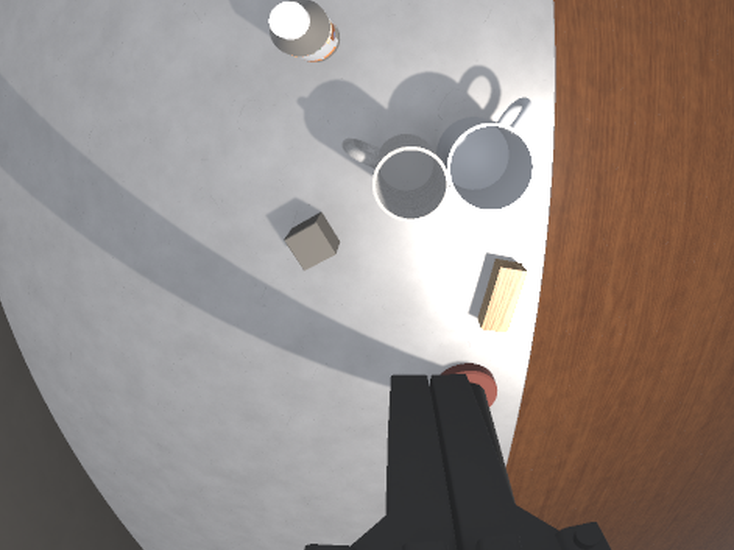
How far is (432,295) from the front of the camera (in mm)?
508

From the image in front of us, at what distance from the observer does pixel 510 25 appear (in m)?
0.371

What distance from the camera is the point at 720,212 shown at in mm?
1319

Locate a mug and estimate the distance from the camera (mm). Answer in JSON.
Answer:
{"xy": [404, 175], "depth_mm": 444}

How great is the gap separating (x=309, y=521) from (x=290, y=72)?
781mm

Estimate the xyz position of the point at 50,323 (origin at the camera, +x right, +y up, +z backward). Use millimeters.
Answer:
(-539, -89, -571)

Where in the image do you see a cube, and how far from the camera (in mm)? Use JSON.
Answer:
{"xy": [312, 242], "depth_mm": 442}

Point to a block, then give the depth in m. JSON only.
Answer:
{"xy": [502, 295], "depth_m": 0.474}

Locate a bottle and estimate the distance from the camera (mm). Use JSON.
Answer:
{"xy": [304, 30], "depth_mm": 282}

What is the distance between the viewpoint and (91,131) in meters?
0.437

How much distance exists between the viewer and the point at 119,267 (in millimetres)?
516

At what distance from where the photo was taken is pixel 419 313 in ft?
1.705

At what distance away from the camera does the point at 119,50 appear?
1.294 ft

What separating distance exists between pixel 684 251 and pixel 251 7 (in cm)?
179.5

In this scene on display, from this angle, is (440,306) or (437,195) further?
(440,306)

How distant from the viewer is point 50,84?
41.0cm

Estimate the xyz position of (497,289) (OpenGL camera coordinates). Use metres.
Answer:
(0.152, -0.017, -0.471)

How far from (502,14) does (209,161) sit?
0.366 meters

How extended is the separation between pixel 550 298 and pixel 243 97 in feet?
4.659
